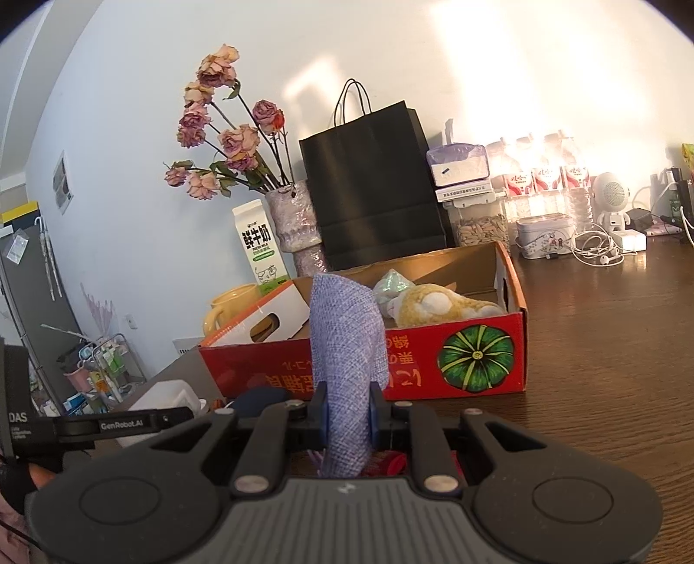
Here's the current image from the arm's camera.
Check whether the distance from the camera to the spot at <480, 133> exceeds 100 centimeters. no
Tell me the distance from the viewpoint to the spot at <261, 155>. In cm, please. Just the number. 66.7
Where along the depth axis is the spot at <161, 342>, counting from the camera in cm? Just the number. 138.6
For this image, determine the depth of the spot at <195, 214>. In cm, please. Just the number. 95.7
From where this photo was taken, how far away is the spot at <482, 110> in cm? Just the number. 52.5
